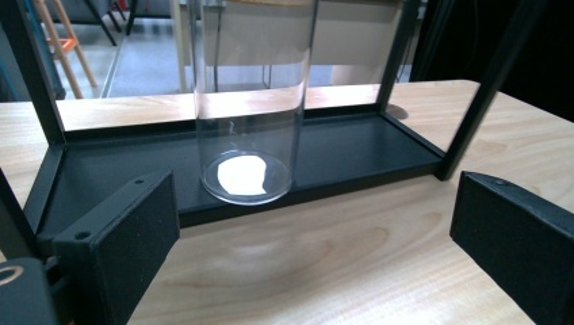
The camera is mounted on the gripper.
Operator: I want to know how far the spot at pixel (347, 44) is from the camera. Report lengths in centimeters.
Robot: Looks like 155.8 cm.
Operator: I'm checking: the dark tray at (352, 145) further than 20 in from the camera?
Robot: no
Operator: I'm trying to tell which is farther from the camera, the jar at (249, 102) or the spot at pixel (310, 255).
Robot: The spot at pixel (310, 255) lies farther out.
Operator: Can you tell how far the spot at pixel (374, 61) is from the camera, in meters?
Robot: About 1.680 m from the camera.
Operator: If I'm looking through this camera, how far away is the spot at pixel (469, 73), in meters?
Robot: It's about 1.243 m away.
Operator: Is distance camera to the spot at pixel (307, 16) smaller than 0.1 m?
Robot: no
